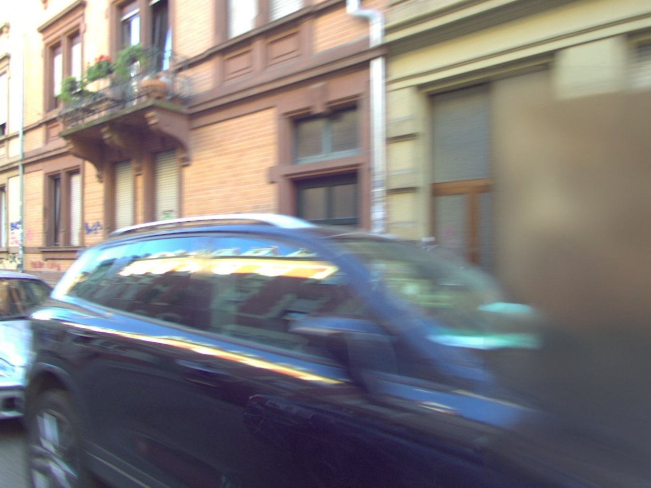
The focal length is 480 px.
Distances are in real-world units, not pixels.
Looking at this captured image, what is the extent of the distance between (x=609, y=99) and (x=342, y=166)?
10.2ft

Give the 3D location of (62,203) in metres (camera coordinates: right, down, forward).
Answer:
(-7.20, -1.08, 12.57)

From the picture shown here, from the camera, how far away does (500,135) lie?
5.95 metres

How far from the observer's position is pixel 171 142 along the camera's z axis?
9.05 meters

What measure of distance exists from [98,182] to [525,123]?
884cm

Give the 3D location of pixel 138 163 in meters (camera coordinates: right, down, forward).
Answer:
(-3.85, -1.61, 9.62)

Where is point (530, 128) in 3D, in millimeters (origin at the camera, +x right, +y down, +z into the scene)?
(2275, -1252, 5669)

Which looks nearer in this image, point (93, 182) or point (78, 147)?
point (78, 147)

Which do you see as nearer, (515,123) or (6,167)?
(515,123)

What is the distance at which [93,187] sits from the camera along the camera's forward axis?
1078cm

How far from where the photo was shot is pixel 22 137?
13.0 m

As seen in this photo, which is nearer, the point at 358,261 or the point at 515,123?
the point at 358,261

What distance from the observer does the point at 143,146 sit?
9.55 meters

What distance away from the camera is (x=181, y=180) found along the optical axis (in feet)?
29.1

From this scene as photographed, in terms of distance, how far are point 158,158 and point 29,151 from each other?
5918 millimetres

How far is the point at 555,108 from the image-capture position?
18.5ft

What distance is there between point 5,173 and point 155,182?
24.4 feet

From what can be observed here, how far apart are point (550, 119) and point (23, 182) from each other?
44.0ft

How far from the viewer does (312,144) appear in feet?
26.6

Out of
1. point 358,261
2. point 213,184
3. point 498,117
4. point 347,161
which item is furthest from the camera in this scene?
point 213,184

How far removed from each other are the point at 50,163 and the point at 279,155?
7962mm

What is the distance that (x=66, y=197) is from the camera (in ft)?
38.3

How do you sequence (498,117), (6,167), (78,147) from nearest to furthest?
(498,117)
(78,147)
(6,167)
